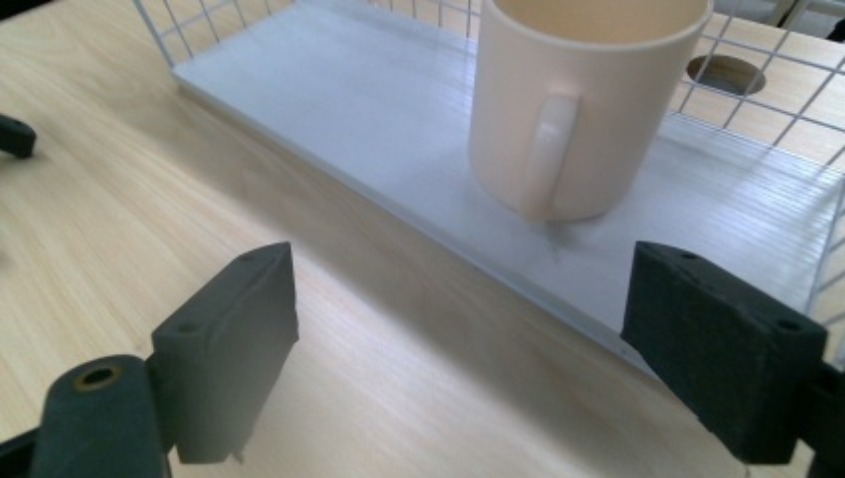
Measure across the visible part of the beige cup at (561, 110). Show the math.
True size ≈ 7.5 cm
Endpoints: (473, 110), (664, 110)
Size in the image = 664 - 473 = 191 px
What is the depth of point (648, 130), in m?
0.172
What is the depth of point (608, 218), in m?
0.210
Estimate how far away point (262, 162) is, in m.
0.269
